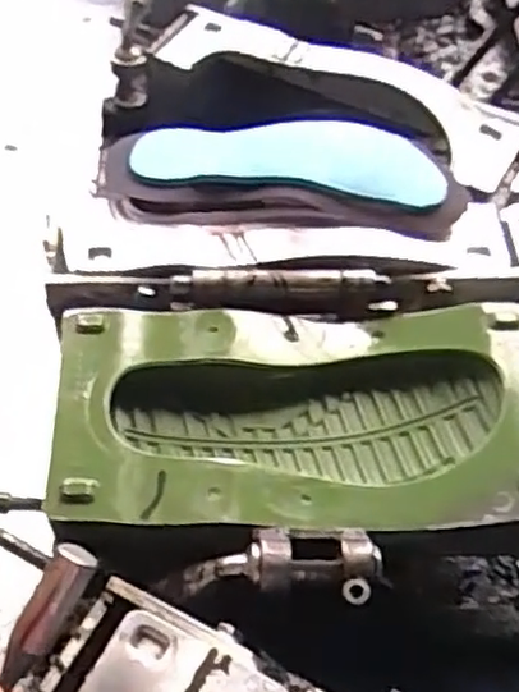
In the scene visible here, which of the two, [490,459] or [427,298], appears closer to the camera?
[490,459]

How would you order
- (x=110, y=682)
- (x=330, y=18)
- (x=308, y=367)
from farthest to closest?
(x=330, y=18), (x=308, y=367), (x=110, y=682)

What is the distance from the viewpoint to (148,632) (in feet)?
1.586

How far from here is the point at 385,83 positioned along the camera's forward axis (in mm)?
755

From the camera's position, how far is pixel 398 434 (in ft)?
1.978

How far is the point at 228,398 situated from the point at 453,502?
6.69 inches

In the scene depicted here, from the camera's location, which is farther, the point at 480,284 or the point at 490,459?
the point at 480,284

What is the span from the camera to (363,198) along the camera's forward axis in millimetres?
658

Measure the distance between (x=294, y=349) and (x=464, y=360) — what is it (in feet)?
0.393

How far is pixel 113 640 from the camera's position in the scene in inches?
18.80

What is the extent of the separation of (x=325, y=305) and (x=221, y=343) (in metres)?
0.087

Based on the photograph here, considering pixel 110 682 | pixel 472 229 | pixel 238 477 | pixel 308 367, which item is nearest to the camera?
pixel 110 682

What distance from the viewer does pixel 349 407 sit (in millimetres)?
612

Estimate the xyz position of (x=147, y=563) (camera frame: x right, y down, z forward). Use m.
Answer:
(-0.073, 0.142, 0.535)

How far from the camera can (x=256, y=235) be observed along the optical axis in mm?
659

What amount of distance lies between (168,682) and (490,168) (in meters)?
0.534

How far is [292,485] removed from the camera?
545 millimetres

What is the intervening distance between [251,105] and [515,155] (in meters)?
0.252

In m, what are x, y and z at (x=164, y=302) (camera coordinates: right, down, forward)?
(-0.072, -0.032, 0.632)

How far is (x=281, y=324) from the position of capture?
0.625 meters

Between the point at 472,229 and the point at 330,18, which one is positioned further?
the point at 330,18

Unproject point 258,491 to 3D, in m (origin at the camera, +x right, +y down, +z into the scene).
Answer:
(-0.001, 0.094, 0.537)

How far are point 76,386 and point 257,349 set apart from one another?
0.437ft
